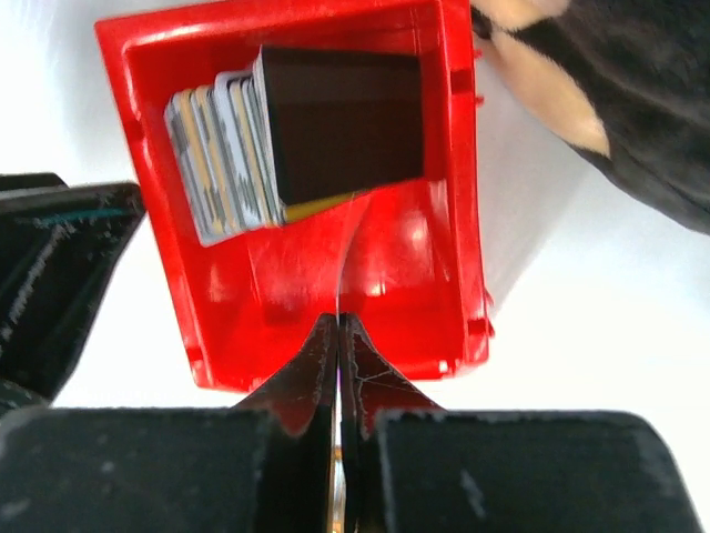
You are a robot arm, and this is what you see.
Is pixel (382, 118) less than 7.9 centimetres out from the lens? no
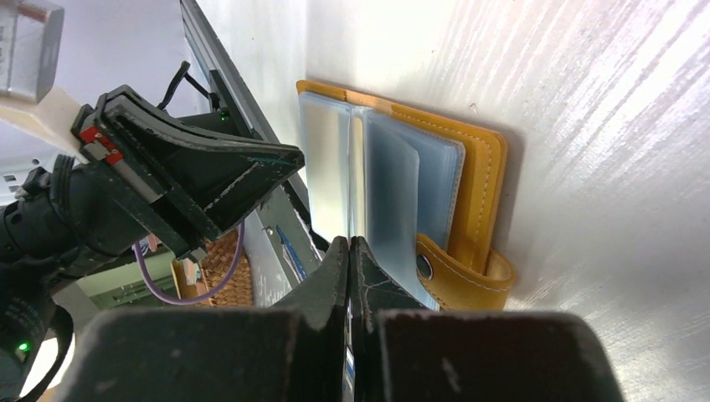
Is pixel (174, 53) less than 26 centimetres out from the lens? no
